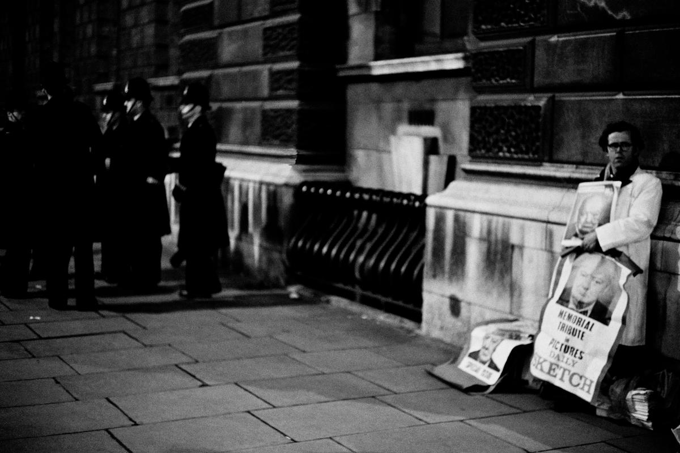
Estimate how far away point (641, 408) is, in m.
4.984
